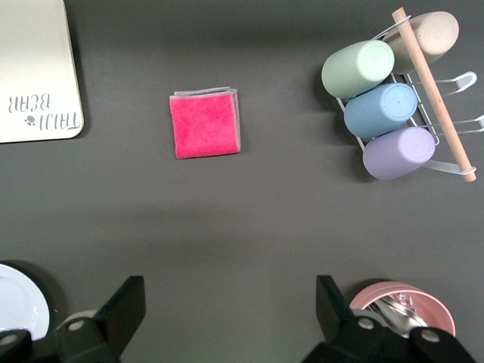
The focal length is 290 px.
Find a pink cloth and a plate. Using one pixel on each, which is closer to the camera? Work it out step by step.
Pink cloth: pixel (206, 113), depth ≈ 53.2 cm
Plate: pixel (24, 310), depth ≈ 60.3 cm
Depths: 53.2 < 60.3
Answer: pink cloth
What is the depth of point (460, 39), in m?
0.517
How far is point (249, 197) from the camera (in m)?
0.575
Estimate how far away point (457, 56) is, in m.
0.523
